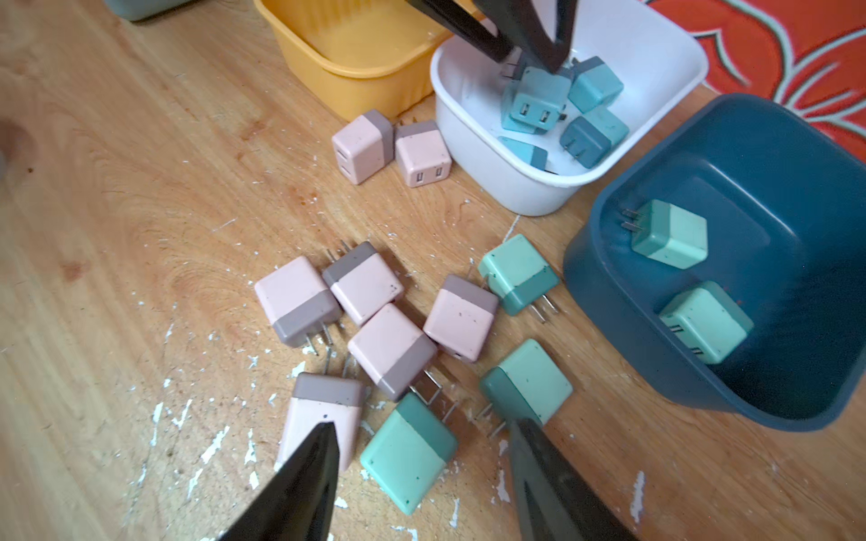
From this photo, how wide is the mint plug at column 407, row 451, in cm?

4.1 centimeters

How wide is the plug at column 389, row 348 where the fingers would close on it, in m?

0.045 meters

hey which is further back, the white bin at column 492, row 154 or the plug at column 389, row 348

the white bin

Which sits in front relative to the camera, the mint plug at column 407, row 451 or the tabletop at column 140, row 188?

the mint plug

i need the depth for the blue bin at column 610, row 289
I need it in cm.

18.9 centimeters

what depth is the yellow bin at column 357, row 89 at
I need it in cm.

24.8 centimeters

